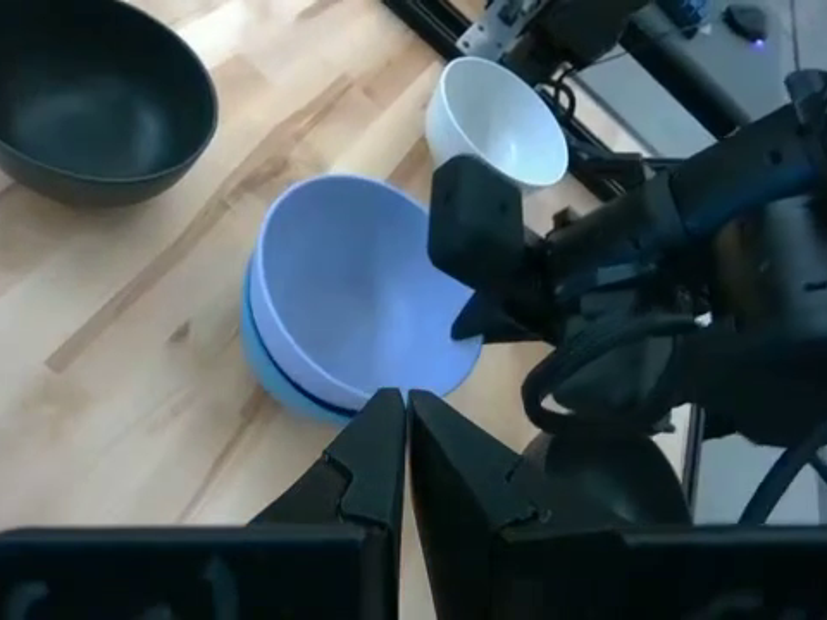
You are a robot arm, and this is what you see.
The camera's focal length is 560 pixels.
<question>Relative to the hand, does the blue bowl at (273, 372) fall on the left or right?</question>
<answer>left</answer>
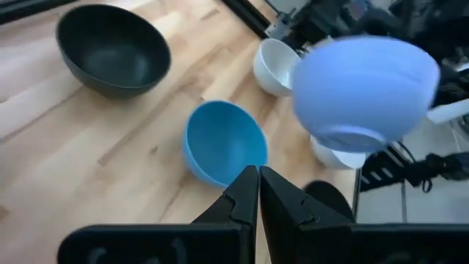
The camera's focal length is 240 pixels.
<question>Relative to the hand, does the blue bowl at (223, 143) fall on the left or right?</question>
<answer>left</answer>
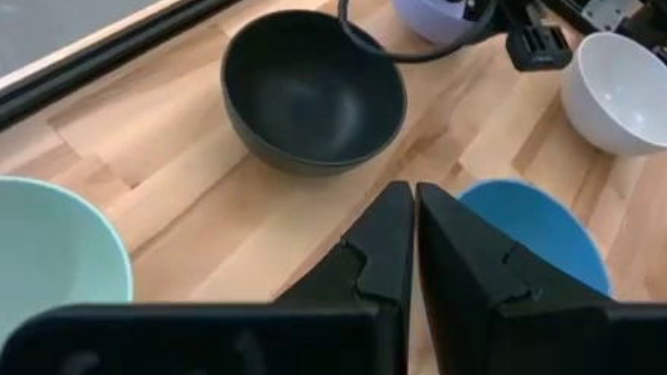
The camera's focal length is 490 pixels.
<question>Relative to the hand, does the mint green bowl at (2, 257) fall on the left or right?</question>
<answer>left</answer>
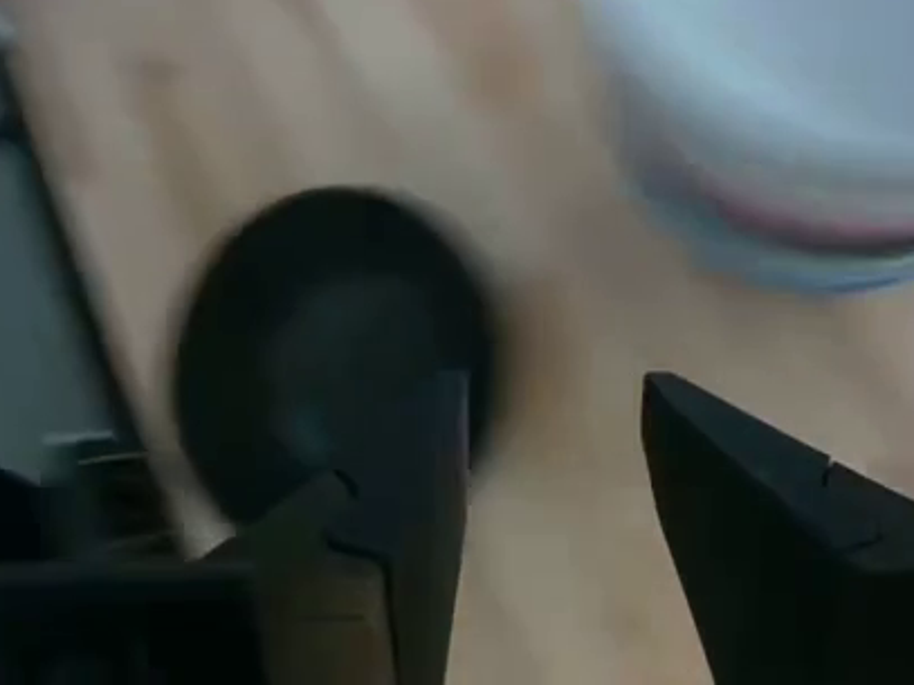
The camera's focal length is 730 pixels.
<question>Relative to the hand, does the black bowl at (328, 362) fall on the left or right?</question>
<answer>left</answer>
